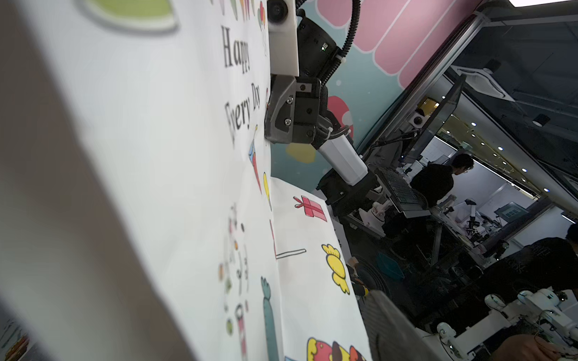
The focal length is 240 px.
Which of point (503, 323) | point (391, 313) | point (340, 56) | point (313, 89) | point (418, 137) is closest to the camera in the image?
point (391, 313)

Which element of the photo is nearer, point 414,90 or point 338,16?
point 338,16

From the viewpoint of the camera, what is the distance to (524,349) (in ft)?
2.298

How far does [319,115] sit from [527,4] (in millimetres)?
587

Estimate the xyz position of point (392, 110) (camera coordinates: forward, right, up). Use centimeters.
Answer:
(72.9, 31.3, 20.0)

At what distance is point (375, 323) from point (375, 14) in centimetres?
72.7

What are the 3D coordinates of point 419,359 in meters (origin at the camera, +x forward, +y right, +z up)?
(0.064, 0.034, -0.043)

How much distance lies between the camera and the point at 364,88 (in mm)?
703

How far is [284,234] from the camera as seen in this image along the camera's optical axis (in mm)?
199

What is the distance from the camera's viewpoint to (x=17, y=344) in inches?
11.49

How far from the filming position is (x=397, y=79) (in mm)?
699

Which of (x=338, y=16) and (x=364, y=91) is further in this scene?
(x=364, y=91)

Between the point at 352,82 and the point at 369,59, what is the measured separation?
0.229 feet

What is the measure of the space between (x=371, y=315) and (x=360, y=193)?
48.1 centimetres

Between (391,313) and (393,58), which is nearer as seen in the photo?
(391,313)

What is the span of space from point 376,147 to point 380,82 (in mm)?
180

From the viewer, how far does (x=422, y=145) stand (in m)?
0.639

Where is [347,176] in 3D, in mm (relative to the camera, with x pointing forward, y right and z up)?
(506, 123, 10)

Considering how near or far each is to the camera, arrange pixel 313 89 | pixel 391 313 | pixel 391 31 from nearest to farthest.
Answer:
1. pixel 391 313
2. pixel 313 89
3. pixel 391 31

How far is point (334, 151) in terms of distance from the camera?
44.2 centimetres

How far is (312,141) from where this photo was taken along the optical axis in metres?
0.266

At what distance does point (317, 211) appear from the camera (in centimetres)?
24.3

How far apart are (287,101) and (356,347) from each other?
200 mm
